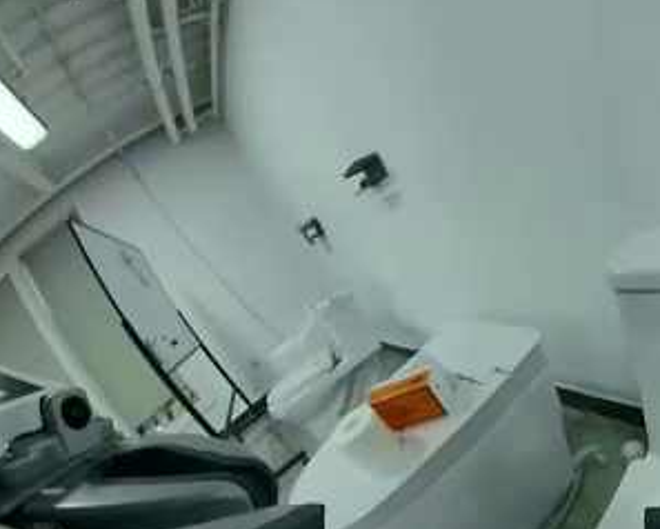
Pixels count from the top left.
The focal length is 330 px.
Comparing the orange box seen at column 405, row 403 and pixel column 201, row 405, the more distant object is pixel column 201, row 405.
The depth of pixel column 221, row 190 is 3.38 m.
Pixel column 392, row 67 lies at roughly 1.01 m from the camera.
